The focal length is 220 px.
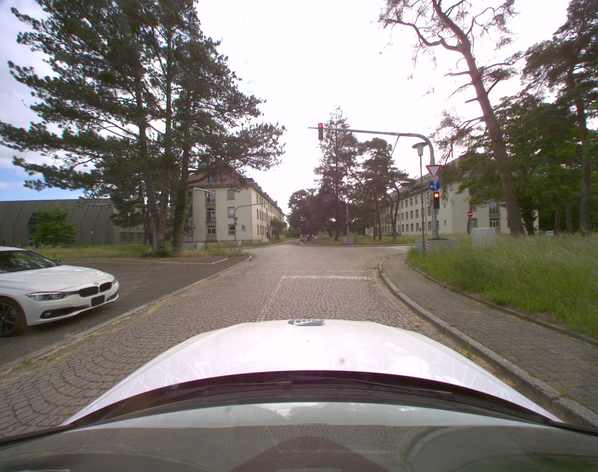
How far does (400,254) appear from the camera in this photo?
1615cm

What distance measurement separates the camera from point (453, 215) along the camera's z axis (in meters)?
44.3

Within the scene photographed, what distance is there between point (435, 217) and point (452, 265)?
5128 cm

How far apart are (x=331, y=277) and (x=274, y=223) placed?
56283 millimetres

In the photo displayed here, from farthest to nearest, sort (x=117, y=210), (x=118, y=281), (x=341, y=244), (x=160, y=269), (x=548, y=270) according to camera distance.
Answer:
(x=117, y=210) → (x=341, y=244) → (x=160, y=269) → (x=118, y=281) → (x=548, y=270)

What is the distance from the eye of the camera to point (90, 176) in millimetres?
10701

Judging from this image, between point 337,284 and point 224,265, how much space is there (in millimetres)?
7604

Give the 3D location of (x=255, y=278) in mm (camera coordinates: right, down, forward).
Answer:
(-1773, 1597, 8272)

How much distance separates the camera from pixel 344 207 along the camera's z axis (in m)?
36.4

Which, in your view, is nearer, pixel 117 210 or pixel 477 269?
pixel 477 269

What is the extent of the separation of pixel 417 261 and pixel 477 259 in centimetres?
380

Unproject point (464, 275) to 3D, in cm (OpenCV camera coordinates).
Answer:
(391, 99, 542)

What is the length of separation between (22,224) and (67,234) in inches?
907

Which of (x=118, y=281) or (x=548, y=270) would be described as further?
(x=118, y=281)

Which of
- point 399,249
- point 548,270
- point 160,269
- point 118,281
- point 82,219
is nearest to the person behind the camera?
point 548,270

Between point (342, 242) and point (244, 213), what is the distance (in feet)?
69.6

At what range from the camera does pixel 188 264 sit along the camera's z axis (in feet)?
41.7

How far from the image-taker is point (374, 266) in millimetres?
10611

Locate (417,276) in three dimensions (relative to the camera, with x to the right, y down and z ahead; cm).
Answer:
(385, 139, 755)

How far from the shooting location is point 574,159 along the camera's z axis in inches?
561

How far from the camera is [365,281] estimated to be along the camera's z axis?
7489mm

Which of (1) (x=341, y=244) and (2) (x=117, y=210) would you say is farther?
(2) (x=117, y=210)

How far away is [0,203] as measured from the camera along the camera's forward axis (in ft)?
151
